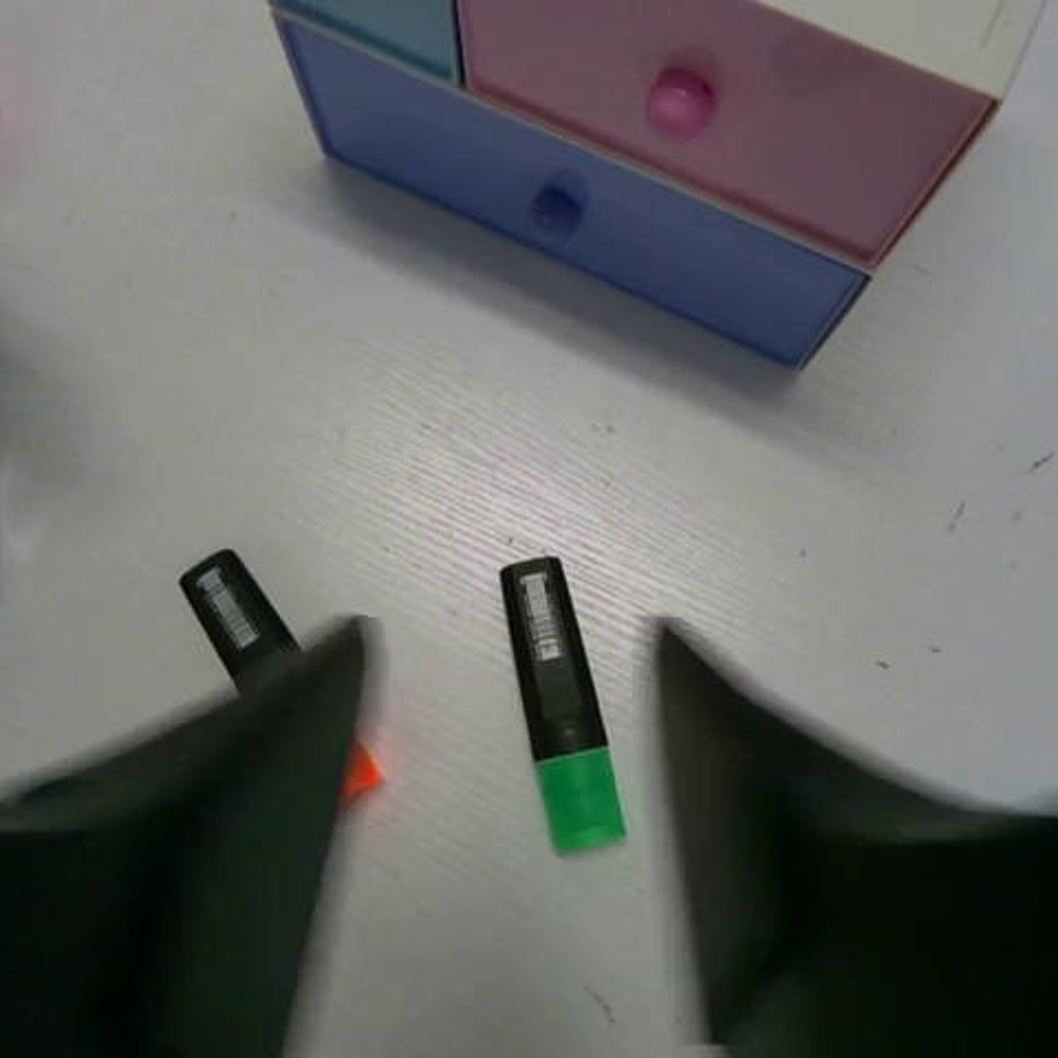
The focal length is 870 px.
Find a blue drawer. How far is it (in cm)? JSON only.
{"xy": [419, 133], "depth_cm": 32.9}
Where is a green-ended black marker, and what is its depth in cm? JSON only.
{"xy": [571, 759], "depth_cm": 30.4}
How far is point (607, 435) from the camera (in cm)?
35.0
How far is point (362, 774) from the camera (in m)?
0.305
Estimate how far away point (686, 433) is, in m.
0.351
